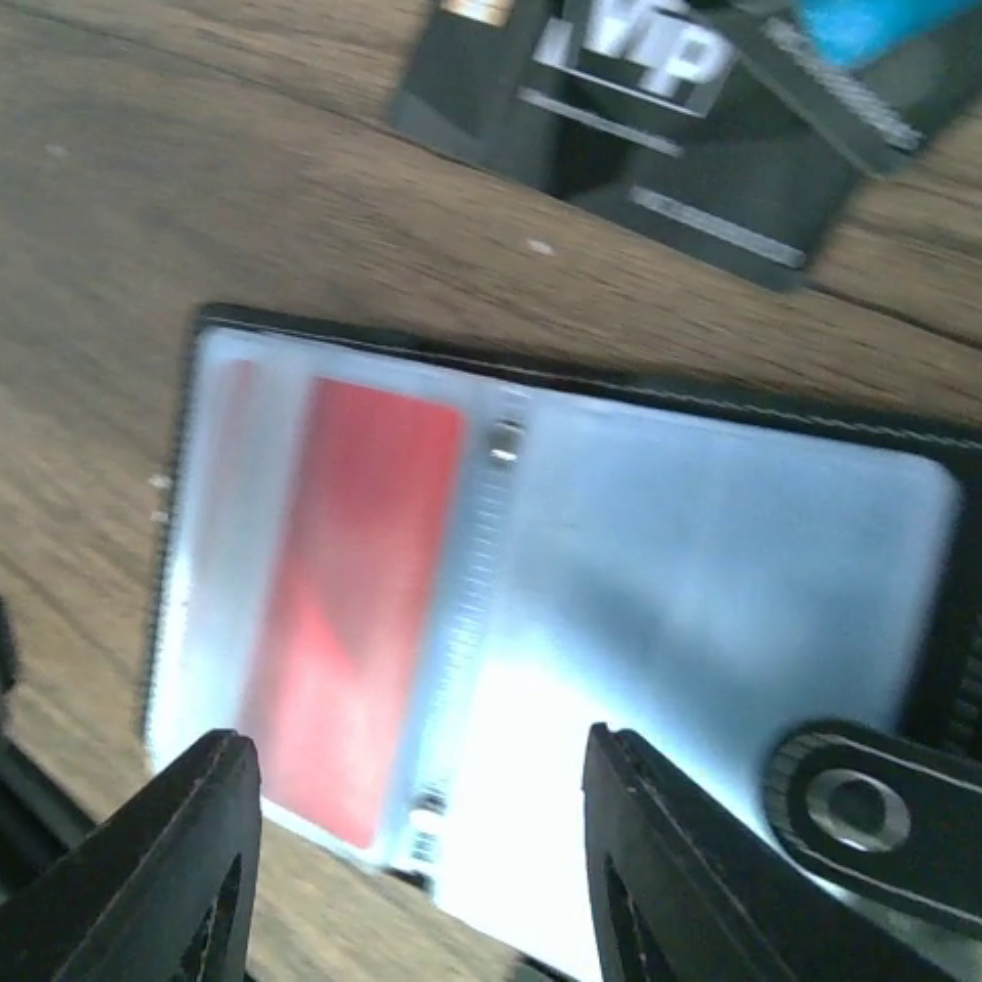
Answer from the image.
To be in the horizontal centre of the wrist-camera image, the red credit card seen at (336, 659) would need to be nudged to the right.
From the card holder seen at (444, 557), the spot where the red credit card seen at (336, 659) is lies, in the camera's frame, 20 mm to the left, 21 mm down and 11 mm forward.
